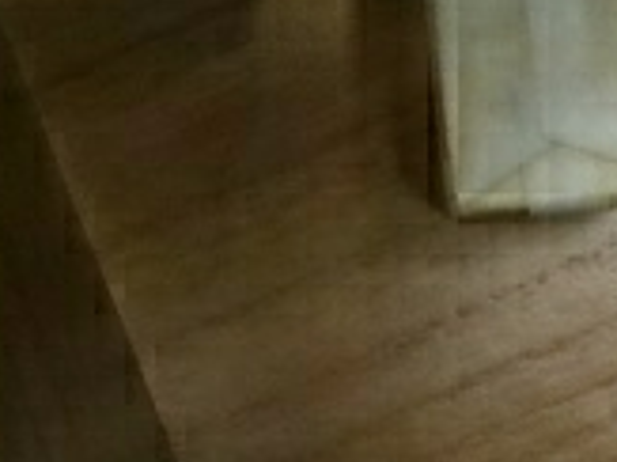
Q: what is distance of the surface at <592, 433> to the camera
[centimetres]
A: That's 19.3 centimetres.
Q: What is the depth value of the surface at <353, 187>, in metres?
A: Looks like 0.196 metres.
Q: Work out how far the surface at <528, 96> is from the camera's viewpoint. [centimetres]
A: Depth: 16.1 centimetres.
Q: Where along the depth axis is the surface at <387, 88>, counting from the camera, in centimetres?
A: It's about 19.6 centimetres away.
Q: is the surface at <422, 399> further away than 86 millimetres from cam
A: yep
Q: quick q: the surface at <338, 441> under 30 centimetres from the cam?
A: yep
